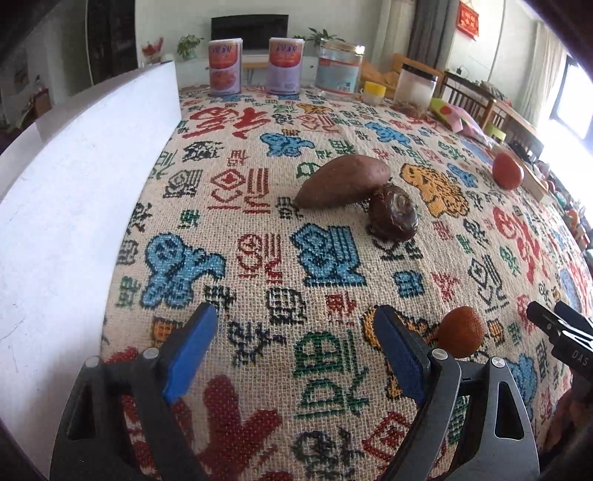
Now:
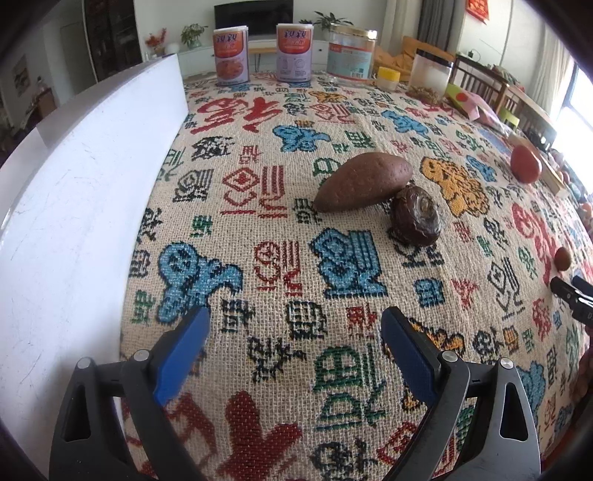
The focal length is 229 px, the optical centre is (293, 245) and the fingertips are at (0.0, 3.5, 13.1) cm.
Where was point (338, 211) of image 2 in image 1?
[319, 208]
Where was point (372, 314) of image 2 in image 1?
[351, 302]
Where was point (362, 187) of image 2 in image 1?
[340, 185]
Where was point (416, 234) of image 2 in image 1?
[393, 229]
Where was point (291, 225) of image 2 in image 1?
[273, 220]
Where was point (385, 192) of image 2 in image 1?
[362, 190]
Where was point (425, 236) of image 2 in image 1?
[402, 230]
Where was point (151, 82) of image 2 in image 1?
[146, 86]
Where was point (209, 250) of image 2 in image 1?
[195, 240]
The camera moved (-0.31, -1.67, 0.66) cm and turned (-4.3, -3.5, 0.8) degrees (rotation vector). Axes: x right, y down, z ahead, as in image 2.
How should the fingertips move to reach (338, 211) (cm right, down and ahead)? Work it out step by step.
Match in image 1: (319, 208)
Lens distortion: small
Corrected for the turn = (319, 208) rotated by (4.3, 3.5, -0.8) degrees = (333, 189)
Parallax in y = 189 - 211 = -22 px
Pixels from centre = 189 - 245 = -56 px
Depth = (focal length · move down - pixels from centre · move ahead) / parallax = (229 · (-1.67) - (-56) · 0.66) / (-22) = (-382.43 - (-36.96)) / (-22) = -345.47 / (-22) = 15.7 cm
Right of the camera = (x - centre x) · depth / focal length = (338 - 293) · 15.7 / 229 = 3.1 cm
Down from the camera = (y - centre y) · depth / focal length = (211 - 245) · 15.7 / 229 = -2.3 cm
Offset = (right, down, depth) - fingertips = (3.1, -2.3, 15.7) - (0.0, 3.5, 13.1) = (3.1, -5.8, 2.6) cm
Would the fingertips close on that exact spot? no
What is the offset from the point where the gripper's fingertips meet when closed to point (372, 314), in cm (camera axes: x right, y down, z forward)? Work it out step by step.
Match in image 1: (351, 302)
Lens distortion: too large to triangulate
Depth by eye ≈ 12.4 cm
Right of the camera ≈ 4.6 cm
Down from the camera ≈ 4.1 cm
Offset = (right, down, depth) - fingertips = (4.6, 4.1, 12.4) - (0.0, 3.5, 13.1) = (4.6, 0.6, -0.7) cm
Would the fingertips close on that exact spot? maybe
